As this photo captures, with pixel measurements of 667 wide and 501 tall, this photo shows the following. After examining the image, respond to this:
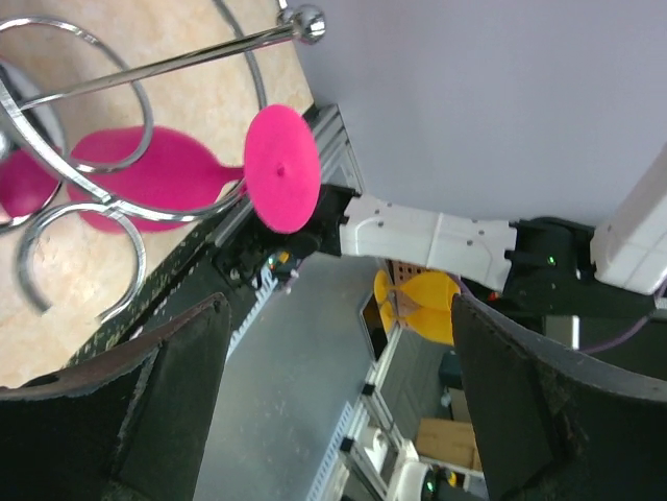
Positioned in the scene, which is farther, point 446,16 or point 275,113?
point 446,16

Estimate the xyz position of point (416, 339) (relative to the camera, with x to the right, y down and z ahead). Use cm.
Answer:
(71.4, 81.4, 375.0)

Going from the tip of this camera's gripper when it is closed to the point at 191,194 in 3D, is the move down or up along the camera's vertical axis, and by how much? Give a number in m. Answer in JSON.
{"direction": "up", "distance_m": 0.057}

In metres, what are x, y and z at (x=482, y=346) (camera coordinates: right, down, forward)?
(0.041, 0.027, 0.116)

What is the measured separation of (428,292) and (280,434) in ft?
1.45

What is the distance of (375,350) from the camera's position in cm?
92.9

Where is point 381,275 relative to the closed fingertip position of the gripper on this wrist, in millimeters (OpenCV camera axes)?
(99, 36, 801)

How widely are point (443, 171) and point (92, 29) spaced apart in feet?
1.94

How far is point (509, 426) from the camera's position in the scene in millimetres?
97

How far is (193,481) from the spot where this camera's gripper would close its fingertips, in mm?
71

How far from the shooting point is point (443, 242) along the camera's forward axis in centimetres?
44.4

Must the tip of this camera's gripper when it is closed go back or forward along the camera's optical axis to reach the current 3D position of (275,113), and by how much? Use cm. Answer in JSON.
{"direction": "forward", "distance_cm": 8.6}

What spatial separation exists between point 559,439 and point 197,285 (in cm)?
46.4

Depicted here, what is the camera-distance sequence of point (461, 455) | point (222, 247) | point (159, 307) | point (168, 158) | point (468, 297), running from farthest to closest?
1. point (461, 455)
2. point (222, 247)
3. point (159, 307)
4. point (168, 158)
5. point (468, 297)

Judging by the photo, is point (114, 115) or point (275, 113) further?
point (114, 115)

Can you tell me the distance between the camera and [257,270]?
0.57 m

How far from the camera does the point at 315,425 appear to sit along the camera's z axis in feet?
2.36

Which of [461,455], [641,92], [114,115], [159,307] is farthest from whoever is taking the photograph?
[461,455]

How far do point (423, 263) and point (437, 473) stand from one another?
76.5 cm

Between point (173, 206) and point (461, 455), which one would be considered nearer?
point (173, 206)

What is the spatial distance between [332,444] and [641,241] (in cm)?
63.7

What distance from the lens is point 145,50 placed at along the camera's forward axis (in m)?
0.42

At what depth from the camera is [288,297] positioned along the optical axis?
64.6 cm

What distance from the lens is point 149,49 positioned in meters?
0.43

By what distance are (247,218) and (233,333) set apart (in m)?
0.15

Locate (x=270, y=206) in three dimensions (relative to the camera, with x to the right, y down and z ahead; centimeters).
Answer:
(-3.9, -2.6, 23.5)

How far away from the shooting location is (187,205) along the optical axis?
275 millimetres
